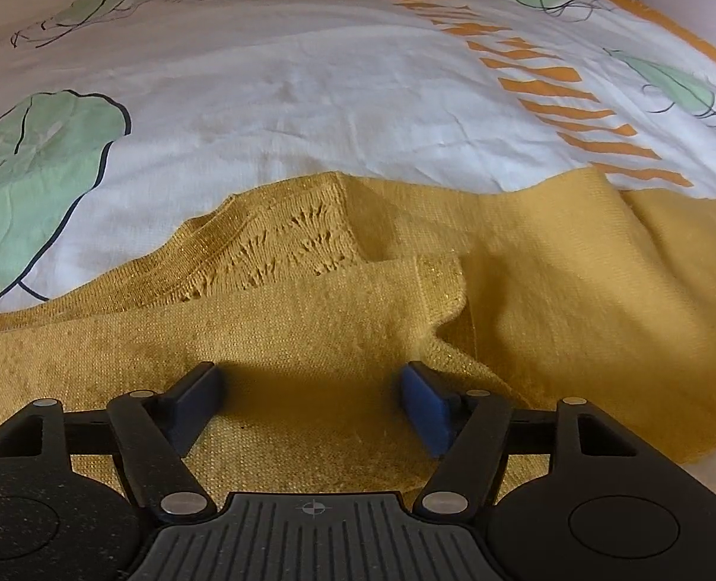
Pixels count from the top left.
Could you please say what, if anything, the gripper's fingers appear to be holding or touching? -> They appear to be touching the mustard-yellow knit fabric.
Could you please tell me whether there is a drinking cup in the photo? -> No, there isn't.
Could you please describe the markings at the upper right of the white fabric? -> There is a row of orange stripes running diagonally across the white fabric.
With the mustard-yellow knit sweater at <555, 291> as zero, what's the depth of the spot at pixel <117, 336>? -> about -0.9 inches
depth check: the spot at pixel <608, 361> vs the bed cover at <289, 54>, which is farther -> the bed cover at <289, 54>
